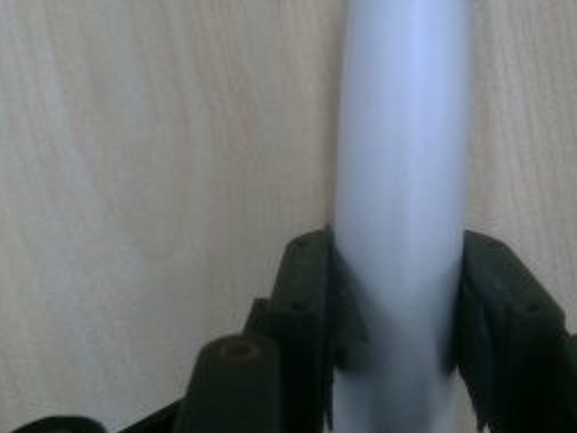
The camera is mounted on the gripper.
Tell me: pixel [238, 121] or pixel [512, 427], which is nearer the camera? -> Pixel [512, 427]
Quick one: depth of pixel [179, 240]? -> 11.3 cm
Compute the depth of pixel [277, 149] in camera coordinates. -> 10.9 cm
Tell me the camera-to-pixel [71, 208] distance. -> 11.5 cm
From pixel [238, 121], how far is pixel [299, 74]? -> 1.7 cm
